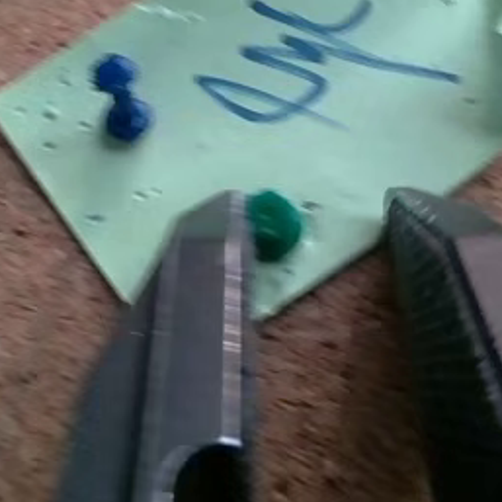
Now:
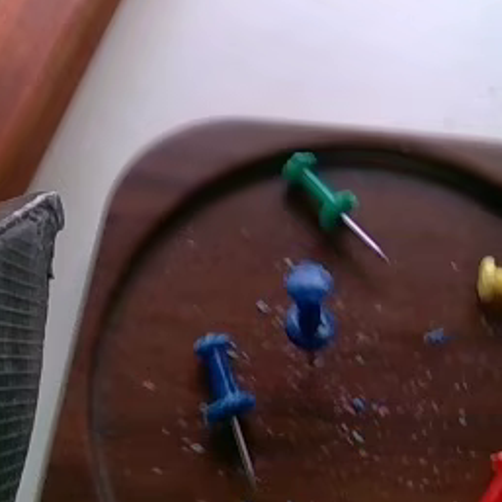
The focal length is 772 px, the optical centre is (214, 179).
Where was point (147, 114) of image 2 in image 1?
out of view
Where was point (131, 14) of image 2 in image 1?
out of view
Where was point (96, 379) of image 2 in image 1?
out of view
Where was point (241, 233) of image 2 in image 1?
out of view
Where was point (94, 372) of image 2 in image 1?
out of view
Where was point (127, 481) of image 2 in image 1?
out of view
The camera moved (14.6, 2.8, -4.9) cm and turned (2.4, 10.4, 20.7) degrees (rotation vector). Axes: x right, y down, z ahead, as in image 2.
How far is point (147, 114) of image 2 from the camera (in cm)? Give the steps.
Match in image 1: out of view, so can't triangulate
Estimated depth ~ 15.9 cm
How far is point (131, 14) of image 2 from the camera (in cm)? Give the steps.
Match in image 1: out of view, so can't triangulate
Estimated depth ~ 17.2 cm
